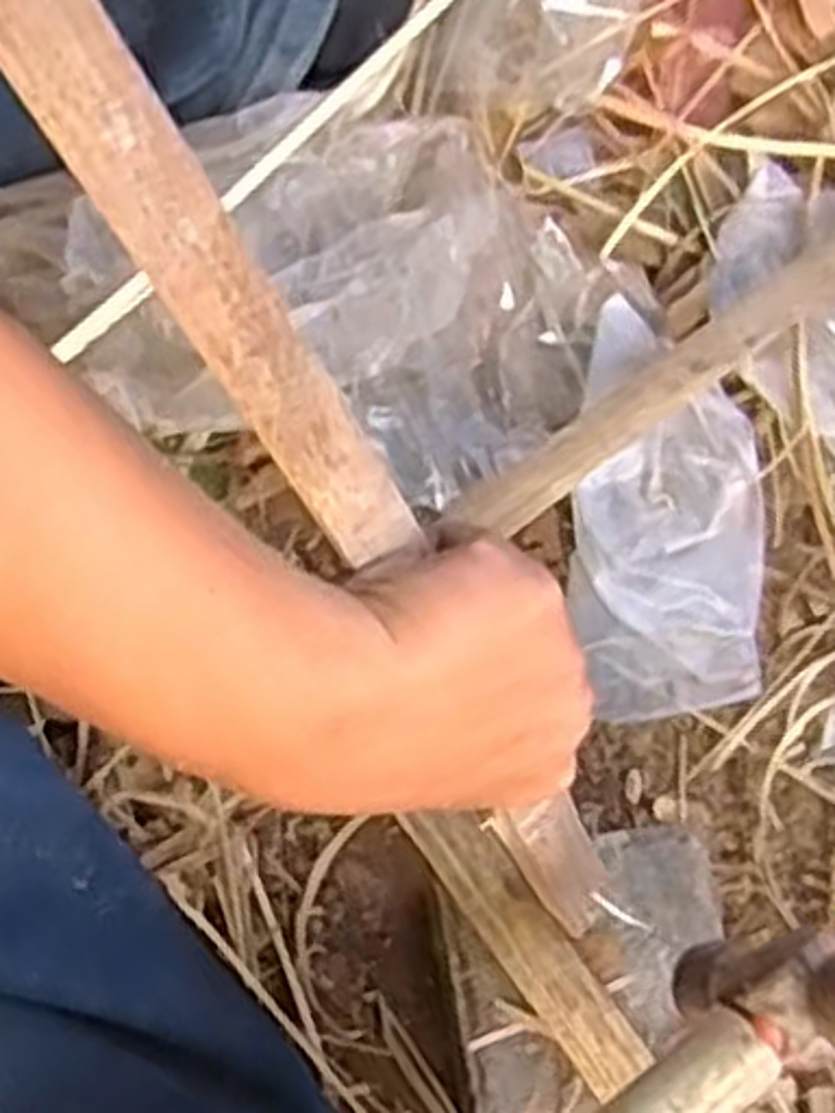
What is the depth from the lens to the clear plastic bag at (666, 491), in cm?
55.6
